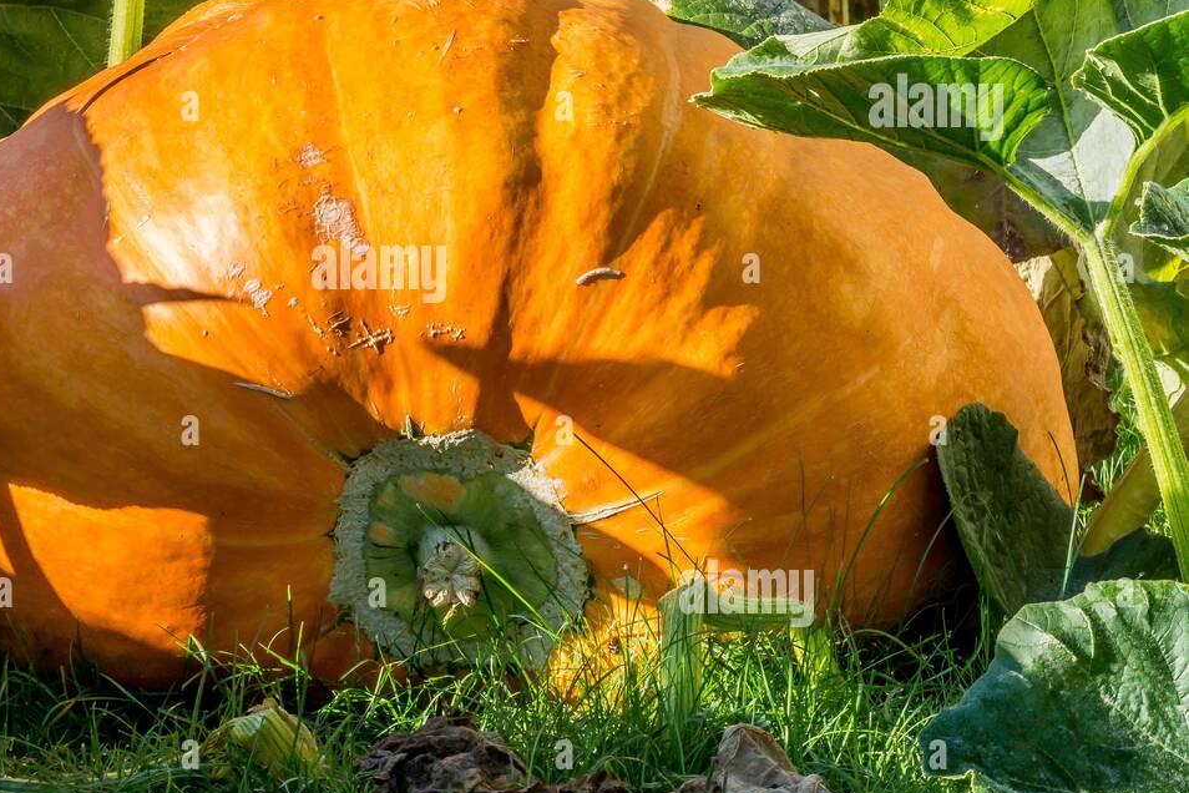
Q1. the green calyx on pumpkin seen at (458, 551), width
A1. 0.15 m.

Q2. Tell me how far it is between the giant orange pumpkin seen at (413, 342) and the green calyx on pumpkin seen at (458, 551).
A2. 0.13 m.

